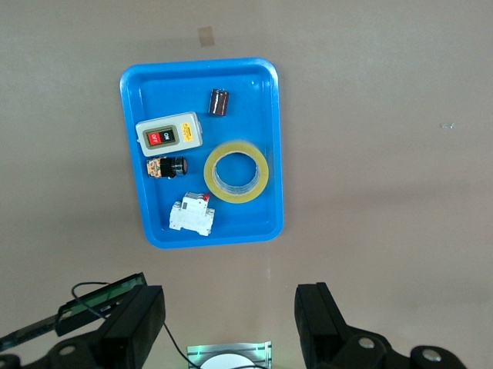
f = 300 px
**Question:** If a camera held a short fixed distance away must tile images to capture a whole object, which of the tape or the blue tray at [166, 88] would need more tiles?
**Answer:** The blue tray.

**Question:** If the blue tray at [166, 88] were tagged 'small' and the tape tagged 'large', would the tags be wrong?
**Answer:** Yes.

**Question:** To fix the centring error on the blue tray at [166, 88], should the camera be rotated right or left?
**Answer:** Left.

